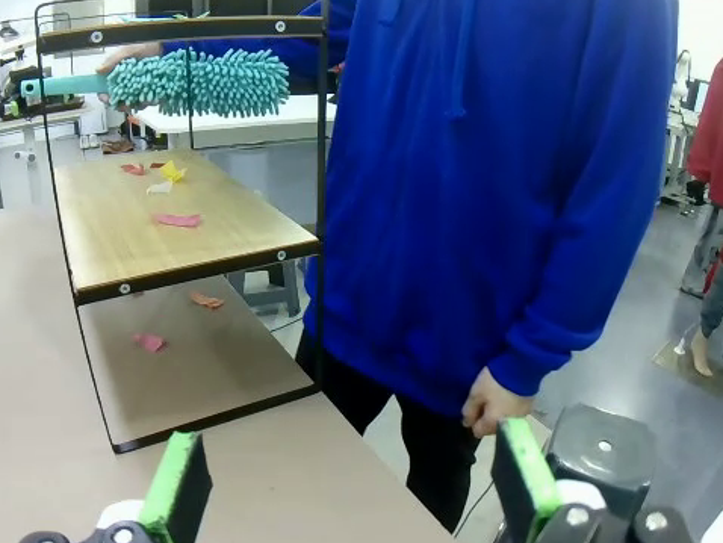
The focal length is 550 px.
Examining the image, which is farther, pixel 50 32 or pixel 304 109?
pixel 304 109

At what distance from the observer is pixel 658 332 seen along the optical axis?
2269mm

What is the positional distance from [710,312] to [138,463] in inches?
86.97

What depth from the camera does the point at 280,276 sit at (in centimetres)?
247.8

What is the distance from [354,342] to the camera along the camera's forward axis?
2.400 feet

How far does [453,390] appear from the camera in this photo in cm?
64.0

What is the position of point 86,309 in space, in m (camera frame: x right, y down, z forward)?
(-0.353, 0.048, 0.638)

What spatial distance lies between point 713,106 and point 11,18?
656.7 centimetres

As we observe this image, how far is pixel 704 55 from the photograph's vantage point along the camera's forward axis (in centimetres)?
454.8

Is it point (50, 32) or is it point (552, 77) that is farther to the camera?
point (552, 77)

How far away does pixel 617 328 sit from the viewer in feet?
7.514

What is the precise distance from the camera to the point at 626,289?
2659 mm

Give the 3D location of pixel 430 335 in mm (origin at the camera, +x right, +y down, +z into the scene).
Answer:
(80, 73, 622)

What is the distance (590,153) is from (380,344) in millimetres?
351

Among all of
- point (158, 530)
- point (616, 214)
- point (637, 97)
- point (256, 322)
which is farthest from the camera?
point (256, 322)

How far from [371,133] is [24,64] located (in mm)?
749

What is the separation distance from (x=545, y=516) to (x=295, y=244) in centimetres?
36.8

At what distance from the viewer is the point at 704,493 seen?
136.2 cm

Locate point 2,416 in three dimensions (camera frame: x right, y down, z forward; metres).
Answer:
(-0.352, 0.143, 0.440)

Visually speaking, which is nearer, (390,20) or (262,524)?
(262,524)

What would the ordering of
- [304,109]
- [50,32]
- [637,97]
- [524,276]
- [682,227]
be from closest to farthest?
[50,32]
[637,97]
[524,276]
[304,109]
[682,227]

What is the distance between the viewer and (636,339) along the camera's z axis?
7.215ft

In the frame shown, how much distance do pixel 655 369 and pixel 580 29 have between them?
6.464 feet
